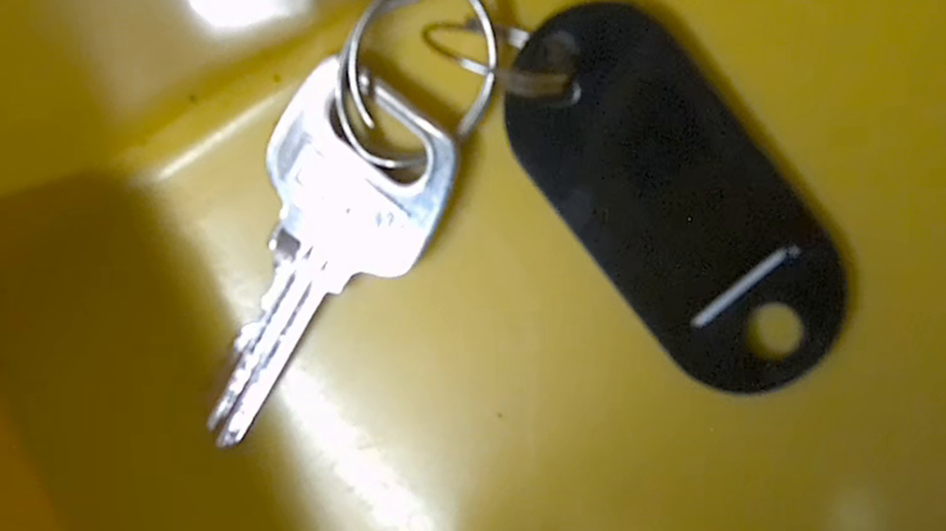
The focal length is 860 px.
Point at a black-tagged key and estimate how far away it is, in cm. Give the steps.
Position in the image: (640, 154)
Opposite edges: (540, 27), (807, 369)
Size in the image = √((807 - 540)² + (369 - 27)²) = 434 px
Real size ≈ 5.0 cm
Depth = focal length × real size / size in the image = 860 × 5.0 / 434 = 9.9 cm
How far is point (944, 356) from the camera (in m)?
0.101
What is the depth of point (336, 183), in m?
0.113
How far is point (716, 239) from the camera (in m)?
0.103
